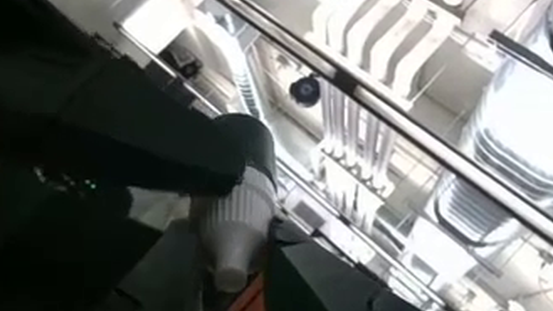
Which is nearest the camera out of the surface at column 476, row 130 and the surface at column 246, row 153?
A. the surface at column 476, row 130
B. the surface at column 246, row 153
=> B
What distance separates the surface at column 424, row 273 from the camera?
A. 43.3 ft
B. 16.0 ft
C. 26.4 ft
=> B
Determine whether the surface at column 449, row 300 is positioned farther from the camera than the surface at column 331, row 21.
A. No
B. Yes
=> B
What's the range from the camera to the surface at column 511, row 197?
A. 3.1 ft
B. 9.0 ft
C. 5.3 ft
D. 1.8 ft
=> B
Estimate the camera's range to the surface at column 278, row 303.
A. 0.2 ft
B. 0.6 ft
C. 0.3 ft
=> C
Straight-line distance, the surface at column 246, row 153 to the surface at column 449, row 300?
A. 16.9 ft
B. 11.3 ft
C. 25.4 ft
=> A
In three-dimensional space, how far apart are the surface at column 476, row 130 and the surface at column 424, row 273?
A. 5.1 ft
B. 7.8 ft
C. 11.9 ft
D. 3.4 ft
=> B
